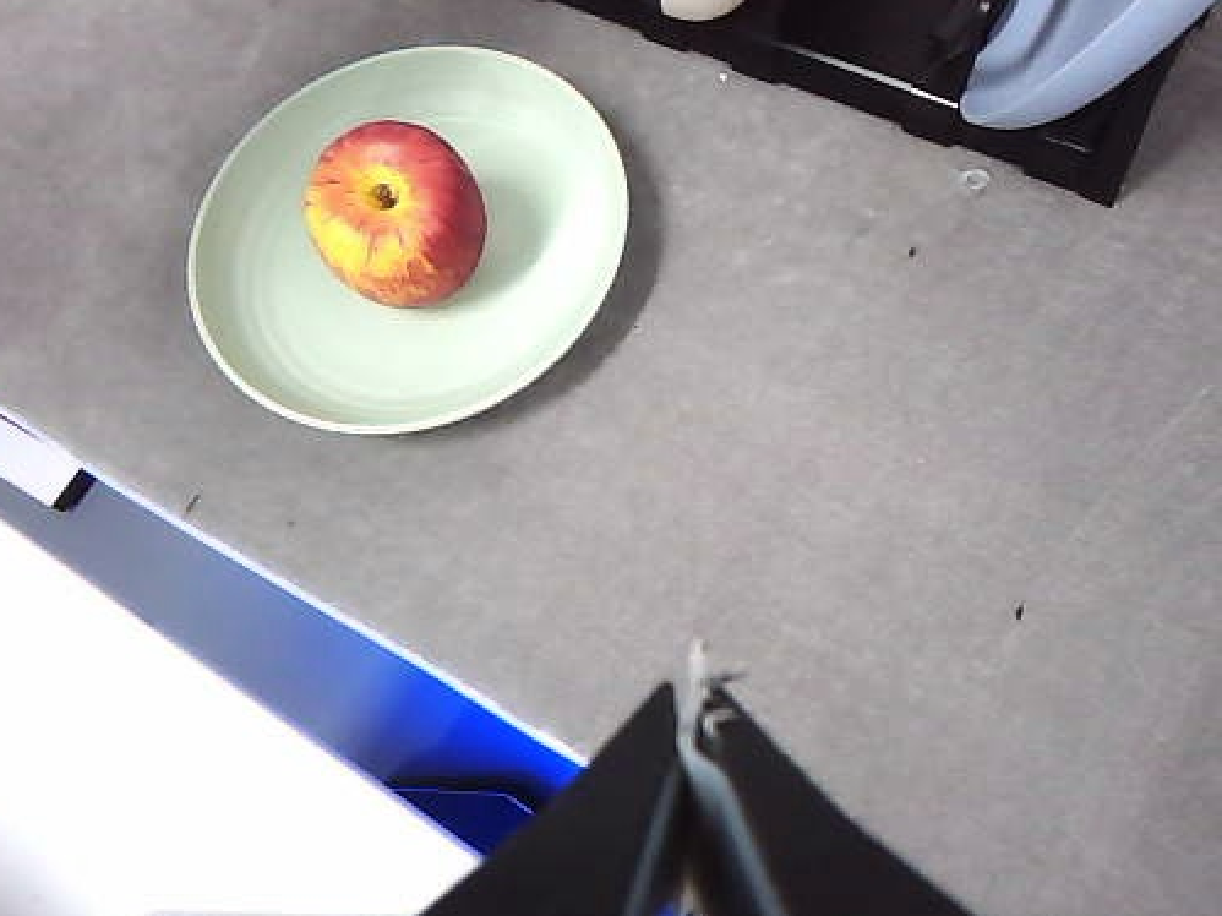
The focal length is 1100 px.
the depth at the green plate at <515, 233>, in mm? approximately 507 mm
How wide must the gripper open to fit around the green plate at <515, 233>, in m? approximately 0.195 m
